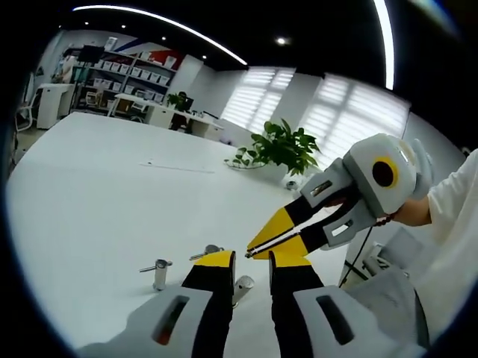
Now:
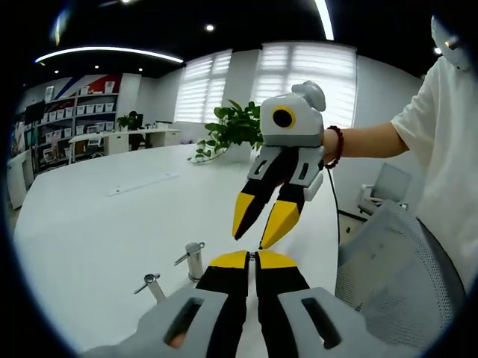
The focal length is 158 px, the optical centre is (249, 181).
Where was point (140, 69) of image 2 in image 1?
[204, 57]
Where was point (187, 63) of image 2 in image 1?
[249, 67]
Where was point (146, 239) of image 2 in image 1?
[163, 221]
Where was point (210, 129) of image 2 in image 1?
[255, 140]
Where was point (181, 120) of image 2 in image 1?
[227, 119]
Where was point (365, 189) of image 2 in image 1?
[375, 247]
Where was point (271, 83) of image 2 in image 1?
[324, 115]
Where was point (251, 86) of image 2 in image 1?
[303, 111]
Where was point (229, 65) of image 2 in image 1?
[289, 83]
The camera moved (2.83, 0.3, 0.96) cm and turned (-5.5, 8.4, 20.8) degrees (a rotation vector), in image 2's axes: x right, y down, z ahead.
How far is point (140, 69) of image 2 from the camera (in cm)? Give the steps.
In image 1: (204, 57)
Lens distortion: too large to triangulate
Depth ≈ 317.0 cm
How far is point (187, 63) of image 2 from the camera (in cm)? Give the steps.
In image 1: (249, 67)
Lens distortion: too large to triangulate
Depth ≈ 327.5 cm
